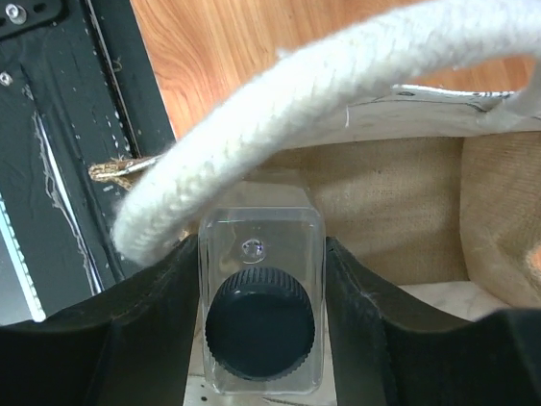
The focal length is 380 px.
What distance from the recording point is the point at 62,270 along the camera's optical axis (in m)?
0.32

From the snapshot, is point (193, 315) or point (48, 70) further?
point (48, 70)

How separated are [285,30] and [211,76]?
0.221 ft

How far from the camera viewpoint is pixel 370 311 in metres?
0.08

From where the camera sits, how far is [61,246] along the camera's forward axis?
31.4 cm

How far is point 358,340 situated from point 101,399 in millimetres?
49

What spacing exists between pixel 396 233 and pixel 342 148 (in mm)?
78

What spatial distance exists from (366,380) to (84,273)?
0.30 m

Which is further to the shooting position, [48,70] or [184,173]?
[48,70]

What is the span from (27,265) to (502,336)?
0.37 metres

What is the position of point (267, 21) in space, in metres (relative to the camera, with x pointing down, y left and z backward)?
(-0.140, 0.002, -0.285)

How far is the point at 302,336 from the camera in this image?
111mm

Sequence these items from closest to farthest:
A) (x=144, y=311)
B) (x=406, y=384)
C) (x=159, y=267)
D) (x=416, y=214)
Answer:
(x=406, y=384)
(x=144, y=311)
(x=159, y=267)
(x=416, y=214)

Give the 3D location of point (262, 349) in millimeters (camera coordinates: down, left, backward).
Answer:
(44, 2, -112)

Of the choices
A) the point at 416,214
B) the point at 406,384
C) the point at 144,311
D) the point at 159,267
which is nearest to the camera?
the point at 406,384

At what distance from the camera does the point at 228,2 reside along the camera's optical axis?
286mm

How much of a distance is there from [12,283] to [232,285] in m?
0.30

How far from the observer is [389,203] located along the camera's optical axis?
0.943 feet

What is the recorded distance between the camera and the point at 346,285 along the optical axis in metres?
0.10

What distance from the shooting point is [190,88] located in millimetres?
295

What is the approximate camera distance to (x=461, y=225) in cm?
27.6

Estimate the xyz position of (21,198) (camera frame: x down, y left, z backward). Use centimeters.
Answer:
(-0.4, 20.7, -31.3)

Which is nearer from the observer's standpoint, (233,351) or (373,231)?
(233,351)
